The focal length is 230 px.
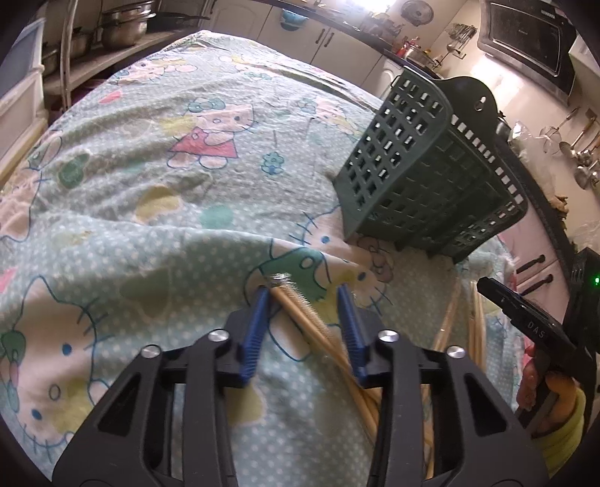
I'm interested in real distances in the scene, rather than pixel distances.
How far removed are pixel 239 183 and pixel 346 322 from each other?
0.11 m

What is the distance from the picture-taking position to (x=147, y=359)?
6.0 centimetres

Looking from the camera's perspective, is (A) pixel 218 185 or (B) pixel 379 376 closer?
(B) pixel 379 376

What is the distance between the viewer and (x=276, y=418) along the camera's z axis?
0.09 meters

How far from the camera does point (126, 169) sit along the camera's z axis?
0.12 m

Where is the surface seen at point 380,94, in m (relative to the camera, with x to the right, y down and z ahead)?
(0.502, -0.896, 1.172)

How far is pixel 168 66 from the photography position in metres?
0.21

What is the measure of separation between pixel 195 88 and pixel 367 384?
291 mm

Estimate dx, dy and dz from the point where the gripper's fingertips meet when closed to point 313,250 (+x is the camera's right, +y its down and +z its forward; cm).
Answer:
(0.9, -2.8, 0.7)

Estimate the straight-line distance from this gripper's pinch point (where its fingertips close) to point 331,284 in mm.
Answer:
23

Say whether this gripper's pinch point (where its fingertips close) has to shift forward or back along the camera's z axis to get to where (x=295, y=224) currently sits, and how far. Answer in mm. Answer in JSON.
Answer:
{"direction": "forward", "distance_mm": 27}

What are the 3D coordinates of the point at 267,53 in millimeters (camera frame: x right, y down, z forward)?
(-67, -394, 372)

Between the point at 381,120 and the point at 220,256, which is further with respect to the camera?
the point at 381,120

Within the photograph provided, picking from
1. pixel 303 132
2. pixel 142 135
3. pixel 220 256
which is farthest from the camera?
pixel 303 132

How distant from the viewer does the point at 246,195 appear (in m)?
0.15

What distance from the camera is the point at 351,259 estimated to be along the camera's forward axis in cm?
15.8

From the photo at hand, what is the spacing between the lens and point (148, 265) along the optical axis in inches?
3.45

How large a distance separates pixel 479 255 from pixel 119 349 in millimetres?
387

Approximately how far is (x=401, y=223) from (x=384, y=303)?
0.210ft

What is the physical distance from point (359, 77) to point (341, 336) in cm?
176.9

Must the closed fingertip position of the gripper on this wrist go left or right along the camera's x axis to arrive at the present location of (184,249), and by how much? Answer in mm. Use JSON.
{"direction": "left", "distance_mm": 54}

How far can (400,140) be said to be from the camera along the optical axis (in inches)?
4.98

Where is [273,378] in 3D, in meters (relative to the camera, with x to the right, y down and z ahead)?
(-0.013, 0.068, 0.098)

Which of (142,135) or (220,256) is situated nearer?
(220,256)

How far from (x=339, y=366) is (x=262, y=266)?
0.07 m

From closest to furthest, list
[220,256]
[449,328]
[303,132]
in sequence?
[220,256] → [449,328] → [303,132]

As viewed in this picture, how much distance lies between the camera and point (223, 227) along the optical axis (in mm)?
132
